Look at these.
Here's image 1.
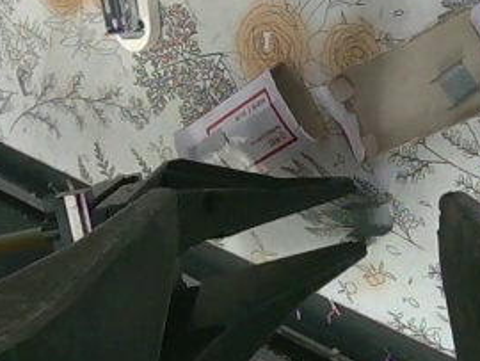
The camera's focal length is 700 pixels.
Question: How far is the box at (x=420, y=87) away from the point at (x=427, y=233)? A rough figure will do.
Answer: Approx. 60 millimeters

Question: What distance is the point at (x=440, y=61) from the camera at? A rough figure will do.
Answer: Approx. 258 millimeters

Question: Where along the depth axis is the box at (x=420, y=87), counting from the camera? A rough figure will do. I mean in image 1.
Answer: Approx. 267 millimeters

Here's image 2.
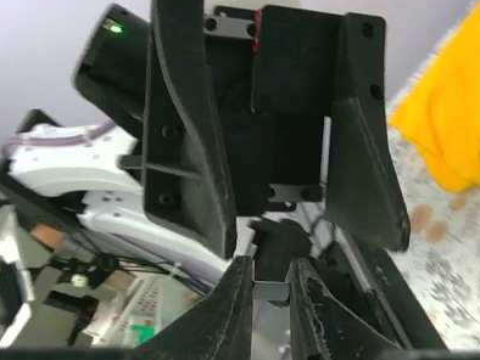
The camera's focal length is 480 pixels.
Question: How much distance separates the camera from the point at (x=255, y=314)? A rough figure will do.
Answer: Approx. 768 millimeters

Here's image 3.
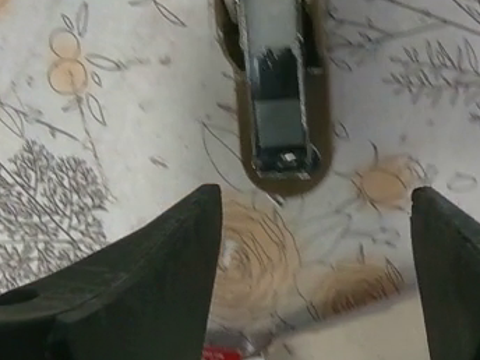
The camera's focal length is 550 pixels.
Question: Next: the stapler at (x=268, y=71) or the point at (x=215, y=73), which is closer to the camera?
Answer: The stapler at (x=268, y=71)

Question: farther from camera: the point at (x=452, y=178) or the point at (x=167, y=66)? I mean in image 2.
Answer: The point at (x=452, y=178)

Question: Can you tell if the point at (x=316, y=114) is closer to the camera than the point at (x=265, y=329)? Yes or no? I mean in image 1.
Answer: No

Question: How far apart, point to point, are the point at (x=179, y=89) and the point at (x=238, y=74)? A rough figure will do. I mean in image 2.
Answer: Approx. 53 millimeters

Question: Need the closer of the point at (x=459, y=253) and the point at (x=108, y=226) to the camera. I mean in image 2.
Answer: The point at (x=459, y=253)

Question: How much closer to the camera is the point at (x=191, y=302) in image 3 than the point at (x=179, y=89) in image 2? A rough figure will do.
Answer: 68 millimeters

